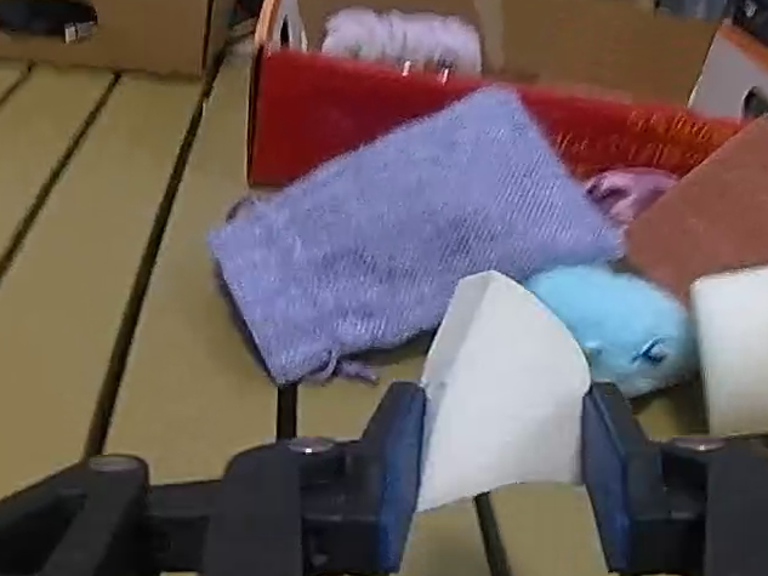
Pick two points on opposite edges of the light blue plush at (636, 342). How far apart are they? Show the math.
Physical span ≈ 5.4 cm
Edge pixels: (582, 266), (668, 386)
Apparent span = √((668 - 582)² + (386 - 266)²) = 148 px
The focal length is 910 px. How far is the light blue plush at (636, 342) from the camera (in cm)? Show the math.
Distance from the camera = focal length · physical span / apparent span = 910 · 5.4 / 148 = 33.2 cm
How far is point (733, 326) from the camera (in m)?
0.293
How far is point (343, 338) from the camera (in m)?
0.303
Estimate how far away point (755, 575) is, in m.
0.075
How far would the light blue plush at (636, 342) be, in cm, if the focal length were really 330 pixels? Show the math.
Distance from the camera = focal length · physical span / apparent span = 330 · 5.4 / 148 = 12.0 cm
